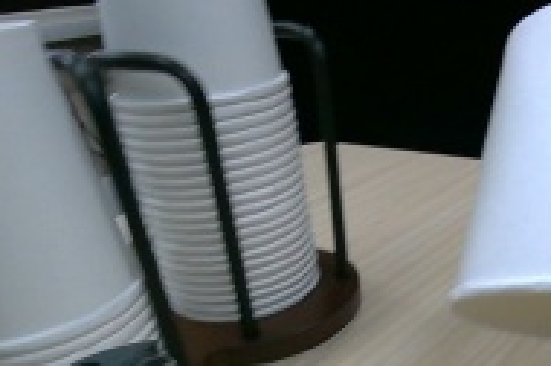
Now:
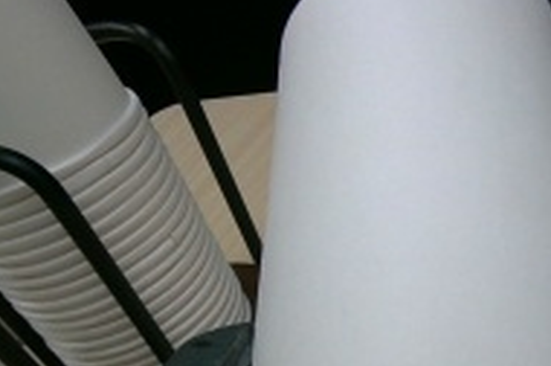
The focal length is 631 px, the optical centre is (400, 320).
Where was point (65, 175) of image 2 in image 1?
[215, 105]
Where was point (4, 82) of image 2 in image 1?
[199, 27]
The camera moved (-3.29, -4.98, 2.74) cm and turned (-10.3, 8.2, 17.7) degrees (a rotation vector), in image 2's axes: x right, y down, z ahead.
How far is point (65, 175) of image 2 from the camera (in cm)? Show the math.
Same point in image 1: (215, 105)
Lens distortion: small
With the camera's turn undone = (215, 105) rotated by (10.3, -8.2, -17.7) degrees = (9, 45)
Disparity in y = 45 - 175 = -130 px
Pixels from centre = 45 - 320 = -275 px
Depth = (focal length · move down - pixels from centre · move ahead) / disparity = (631 · (-4.98) - (-275) · 2.74) / (-130) = (-3142.38 - (-753.5)) / (-130) = -2388.88 / (-130) = 18.4 cm
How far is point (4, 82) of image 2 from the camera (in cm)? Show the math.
Same point in image 1: (199, 27)
Lens distortion: small
With the camera's turn undone = (199, 27) rotated by (10.3, -8.2, -17.7) degrees = (-48, -44)
Disparity in y = -44 - 82 = -126 px
Pixels from centre = -44 - 320 = -364 px
Depth = (focal length · move down - pixels from centre · move ahead) / disparity = (631 · (-4.98) - (-364) · 2.74) / (-126) = (-3142.38 - (-997.36)) / (-126) = -2145.02 / (-126) = 17.0 cm
